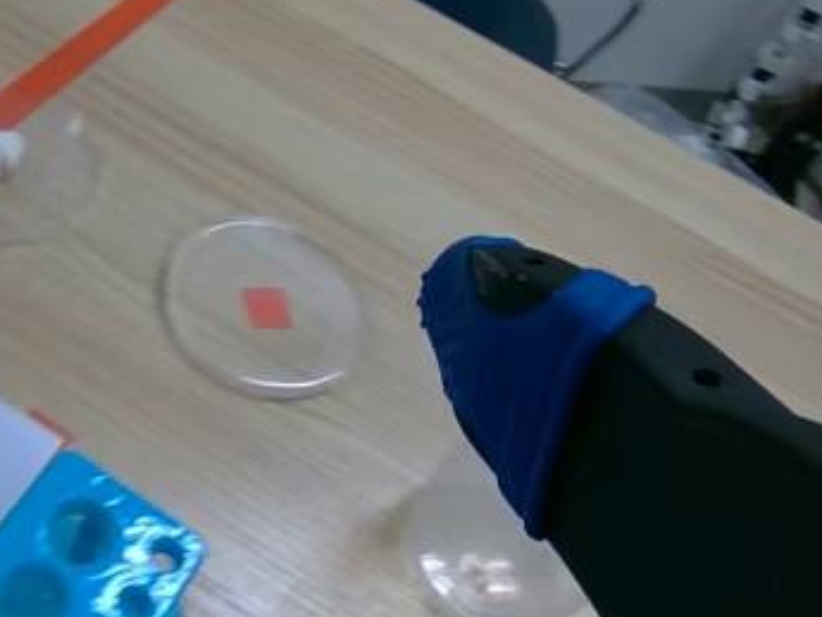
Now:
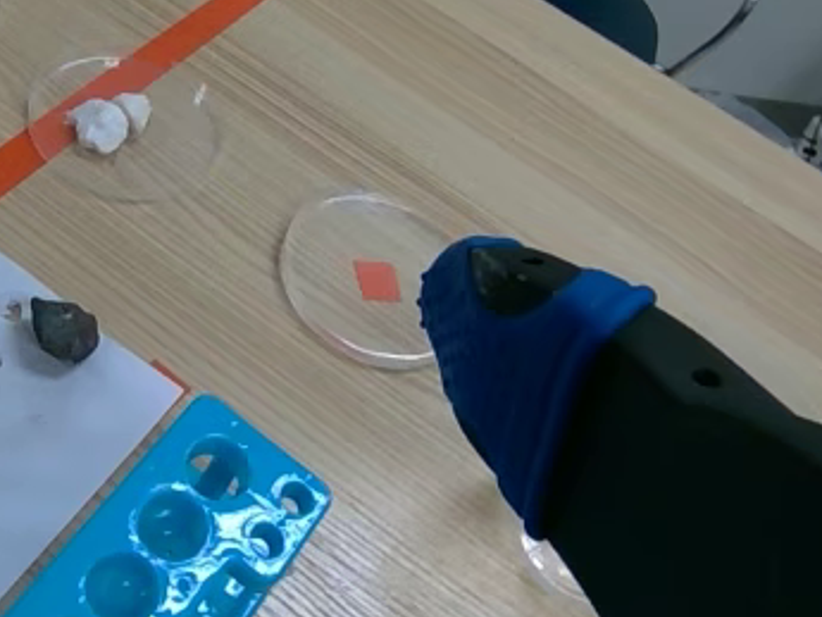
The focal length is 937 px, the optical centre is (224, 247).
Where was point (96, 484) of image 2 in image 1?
out of view
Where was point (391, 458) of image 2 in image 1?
[287, 492]
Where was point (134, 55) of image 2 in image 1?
[5, 91]
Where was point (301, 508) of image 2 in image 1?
[176, 563]
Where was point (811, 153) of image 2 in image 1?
[716, 138]
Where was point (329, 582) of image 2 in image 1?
out of view
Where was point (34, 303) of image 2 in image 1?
out of view
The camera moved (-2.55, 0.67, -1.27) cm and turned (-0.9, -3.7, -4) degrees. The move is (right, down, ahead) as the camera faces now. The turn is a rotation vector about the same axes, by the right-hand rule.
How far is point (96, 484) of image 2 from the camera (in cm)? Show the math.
In image 1: out of view, so can't triangulate
Depth by eye ≈ 33.3 cm
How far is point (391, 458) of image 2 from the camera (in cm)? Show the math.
In image 1: (287, 492)
Lens distortion: small
Corrected for the turn = (287, 492) rotated by (0.9, 3.7, 4) degrees = (331, 484)
Shift in x = 331 - 391 = -60 px
Pixels from centre = 331 - 224 = 107 px
Depth = (focal length · move right - pixels from centre · move ahead) / shift = (937 · (-2.55) - 107 · (-1.27)) / (-60) = (-2389.35 - (-135.89)) / (-60) = -2253.46 / (-60) = 37.6 cm
